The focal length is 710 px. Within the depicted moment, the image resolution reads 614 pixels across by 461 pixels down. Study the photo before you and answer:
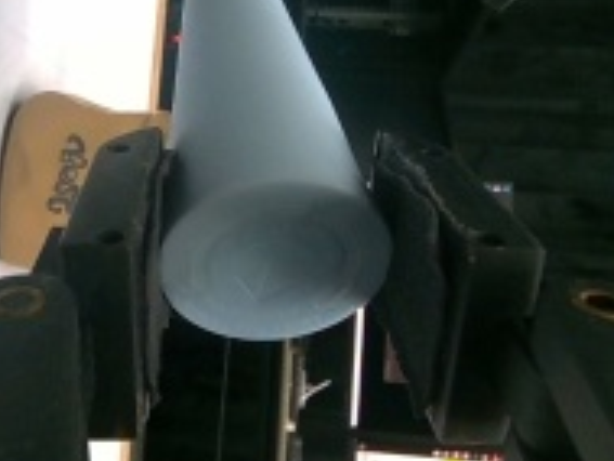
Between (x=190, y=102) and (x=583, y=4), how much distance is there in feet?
7.933

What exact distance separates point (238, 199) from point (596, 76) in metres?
2.362

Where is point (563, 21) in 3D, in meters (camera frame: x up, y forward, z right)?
(0.651, 2.249, 0.782)

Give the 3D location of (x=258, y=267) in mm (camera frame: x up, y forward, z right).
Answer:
(-4, 87, -6)

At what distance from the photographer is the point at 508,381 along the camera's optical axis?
80mm

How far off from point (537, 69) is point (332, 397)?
118.8 cm

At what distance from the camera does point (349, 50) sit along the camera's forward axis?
218.2cm

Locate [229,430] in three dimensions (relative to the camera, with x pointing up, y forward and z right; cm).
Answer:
(-49.1, 177.9, -19.9)

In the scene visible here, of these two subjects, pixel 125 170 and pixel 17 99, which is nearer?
pixel 125 170

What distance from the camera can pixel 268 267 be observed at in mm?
87

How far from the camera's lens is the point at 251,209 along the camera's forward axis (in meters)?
0.083

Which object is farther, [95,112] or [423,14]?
[423,14]

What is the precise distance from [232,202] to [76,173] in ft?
0.676

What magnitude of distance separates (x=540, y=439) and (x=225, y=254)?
38 mm

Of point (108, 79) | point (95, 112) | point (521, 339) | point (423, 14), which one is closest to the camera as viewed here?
point (521, 339)

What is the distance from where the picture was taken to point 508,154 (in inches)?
86.90

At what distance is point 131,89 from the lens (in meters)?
0.458

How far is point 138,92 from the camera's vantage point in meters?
0.471

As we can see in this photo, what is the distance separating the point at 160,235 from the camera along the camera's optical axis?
81 mm

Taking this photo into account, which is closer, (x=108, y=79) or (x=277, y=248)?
(x=277, y=248)

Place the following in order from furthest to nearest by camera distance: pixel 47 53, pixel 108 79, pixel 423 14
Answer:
pixel 423 14 → pixel 108 79 → pixel 47 53

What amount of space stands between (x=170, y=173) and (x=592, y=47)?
93.91 inches

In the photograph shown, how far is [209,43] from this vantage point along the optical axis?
0.114m
